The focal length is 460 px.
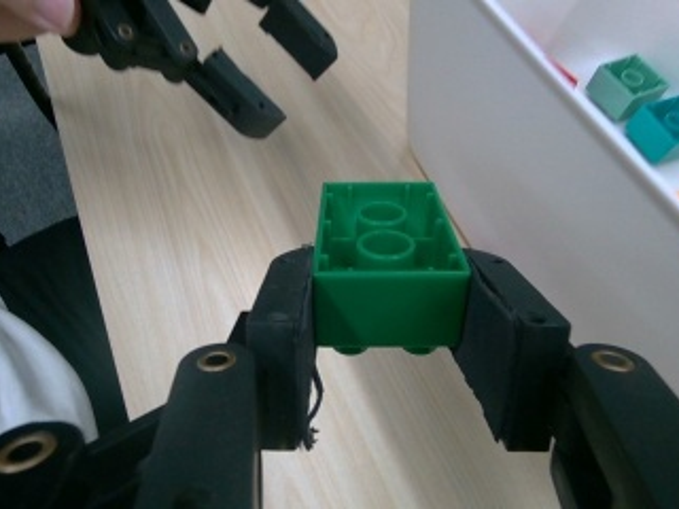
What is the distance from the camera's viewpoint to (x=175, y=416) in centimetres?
5.7

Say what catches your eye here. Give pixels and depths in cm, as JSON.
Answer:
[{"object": "green brick", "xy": [385, 264], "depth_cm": 9.3}]

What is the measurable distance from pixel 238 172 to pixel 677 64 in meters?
0.28

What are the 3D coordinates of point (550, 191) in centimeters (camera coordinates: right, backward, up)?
(7.4, -16.0, 2.2)

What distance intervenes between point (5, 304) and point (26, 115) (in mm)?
1109

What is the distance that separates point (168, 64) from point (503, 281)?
0.542ft

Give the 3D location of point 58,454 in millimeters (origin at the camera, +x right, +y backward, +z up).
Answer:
(-33, -55, -24)

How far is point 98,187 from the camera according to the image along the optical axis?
1.020ft

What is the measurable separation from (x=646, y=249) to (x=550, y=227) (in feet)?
0.16

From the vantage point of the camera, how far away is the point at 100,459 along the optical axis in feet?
0.20

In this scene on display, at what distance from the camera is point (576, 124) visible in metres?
0.13

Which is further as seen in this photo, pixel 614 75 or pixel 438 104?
pixel 614 75

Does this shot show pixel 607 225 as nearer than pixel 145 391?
Yes

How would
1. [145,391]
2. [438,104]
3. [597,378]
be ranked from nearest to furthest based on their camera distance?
[597,378]
[438,104]
[145,391]

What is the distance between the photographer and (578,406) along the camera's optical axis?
0.06 m

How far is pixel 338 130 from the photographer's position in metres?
0.32

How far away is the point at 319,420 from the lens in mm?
236

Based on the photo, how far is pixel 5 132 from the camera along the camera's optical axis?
118.5 centimetres
